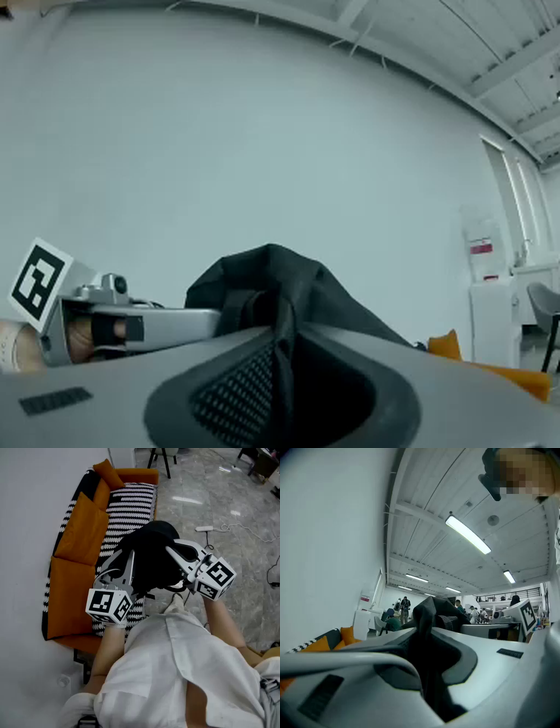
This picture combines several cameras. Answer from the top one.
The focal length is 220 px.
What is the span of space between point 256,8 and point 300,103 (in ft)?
2.360

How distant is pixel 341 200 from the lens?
1043 mm

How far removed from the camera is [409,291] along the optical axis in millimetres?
1087

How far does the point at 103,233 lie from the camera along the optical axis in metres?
0.679

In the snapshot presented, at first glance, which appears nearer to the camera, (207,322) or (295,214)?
(207,322)

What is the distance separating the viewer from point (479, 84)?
5.435ft

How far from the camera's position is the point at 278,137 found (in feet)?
3.282

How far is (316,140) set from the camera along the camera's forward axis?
3.525 feet

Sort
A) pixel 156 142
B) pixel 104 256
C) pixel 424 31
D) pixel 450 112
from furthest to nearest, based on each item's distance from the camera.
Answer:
pixel 450 112
pixel 424 31
pixel 156 142
pixel 104 256

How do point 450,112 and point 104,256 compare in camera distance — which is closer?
point 104,256

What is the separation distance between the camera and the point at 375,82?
4.599ft

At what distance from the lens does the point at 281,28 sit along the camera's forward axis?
47.81 inches

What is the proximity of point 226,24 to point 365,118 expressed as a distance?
1.083 metres

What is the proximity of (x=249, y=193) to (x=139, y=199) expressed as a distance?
424 millimetres

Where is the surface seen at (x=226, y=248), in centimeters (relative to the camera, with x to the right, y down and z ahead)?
(-19.7, 9.4, 82.0)

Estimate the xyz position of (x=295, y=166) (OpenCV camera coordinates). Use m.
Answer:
(0.074, -0.265, 0.996)

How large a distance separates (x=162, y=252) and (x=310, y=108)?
3.329ft

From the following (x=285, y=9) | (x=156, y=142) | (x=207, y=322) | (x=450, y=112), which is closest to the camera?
(x=207, y=322)

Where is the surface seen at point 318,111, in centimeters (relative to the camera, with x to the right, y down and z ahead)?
(20.9, -63.0, 112.6)

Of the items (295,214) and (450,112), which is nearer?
(295,214)

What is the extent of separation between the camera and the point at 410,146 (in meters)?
1.355

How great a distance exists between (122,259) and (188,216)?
27.9 cm

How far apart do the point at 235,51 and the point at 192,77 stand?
1.137ft
